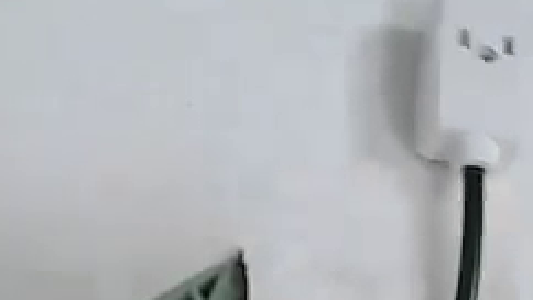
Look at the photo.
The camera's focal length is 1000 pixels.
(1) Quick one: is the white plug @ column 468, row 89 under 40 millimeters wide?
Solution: Yes
